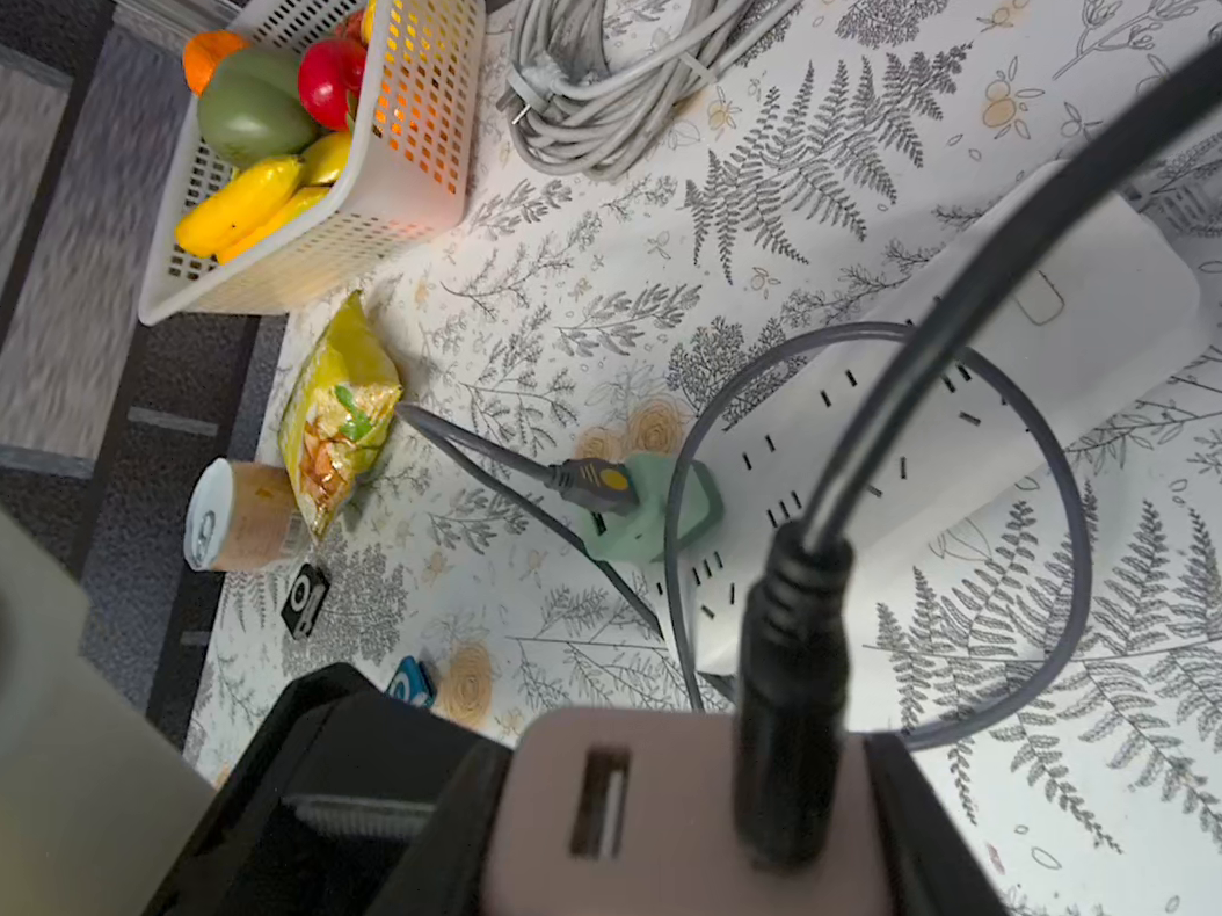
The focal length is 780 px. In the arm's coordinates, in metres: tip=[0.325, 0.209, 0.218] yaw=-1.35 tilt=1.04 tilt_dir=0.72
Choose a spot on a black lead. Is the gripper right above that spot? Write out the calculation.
Black lead: at (793, 699)
Where the gripper would land: (678, 787)
Error right in the image ≈ 0.028 m
Error up in the image ≈ 0.009 m
Image right, in the arm's axes = (cos(yaw), sin(yaw)) = (cos(-1.35), sin(-1.35)) = (0.219, -0.976)
Image up, in the arm's axes = (-sin(yaw), cos(yaw)) = (0.976, 0.219)
Move = error right × image right + error up × image up = 0.028 × (0.219, -0.976) + 0.009 × (0.976, 0.219) = (0.015, -0.025) m
Goal = tip + move = (0.325, 0.209) + (0.015, -0.025) = (0.340, 0.184) m
Length of the move = √(0.015² + (-0.025)²) = 0.029 m
Lined up (within 0.02 m)? 0.029 ≥ 0.02, so no
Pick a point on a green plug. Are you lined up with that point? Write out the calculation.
Green plug: at (650, 486)
Where the gripper would land: (678, 787)
Error right in the image ≈ -0.123 m
Error up in the image ≈ 0.077 m
Image right, in the arm's axes = (cos(yaw), sin(yaw)) = (cos(-1.35), sin(-1.35)) = (0.219, -0.976)
Image up, in the arm's axes = (-sin(yaw), cos(yaw)) = (0.976, 0.219)
Move = error right × image right + error up × image up = -0.123 × (0.219, -0.976) + 0.077 × (0.976, 0.219) = (0.048, 0.137) m
Goal = tip + move = (0.325, 0.209) + (0.048, 0.137) = (0.373, 0.346) m
Length of the move = √(0.048² + 0.137²) = 0.145 m
Lined up (within 0.02 m)? 0.145 ≥ 0.02, so no
